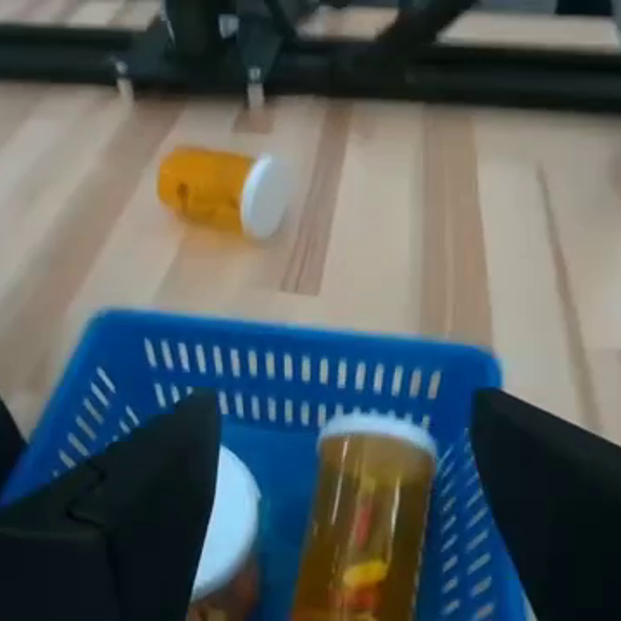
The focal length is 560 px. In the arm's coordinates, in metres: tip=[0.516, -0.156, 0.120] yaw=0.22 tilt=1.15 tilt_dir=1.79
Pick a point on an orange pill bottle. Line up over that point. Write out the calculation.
Orange pill bottle: pixel (364, 516)
Where the gripper would land: (341, 576)
Offset right in the picture ~ 0.009 m
Offset up in the picture ~ 0.017 m
Picture right, in the arm's axes = (cos(yaw), sin(yaw)) = (cos(0.22), sin(0.22)) = (0.976, 0.218)
Picture up, in the arm's axes = (-sin(yaw), cos(yaw)) = (-0.218, 0.976)
Move = offset right * picture right + offset up * picture up = 0.009 * (0.976, 0.218) + 0.017 * (-0.218, 0.976) = (0.005, 0.019) m
Target = tip + move = (0.516, -0.156) + (0.005, 0.019) = (0.521, -0.137) m
Distance to move = sqrt(0.005**2 + 0.019**2) = 0.01965 m
Already lined up (within 0.02 m)? 0.01965 < 0.02, so yes
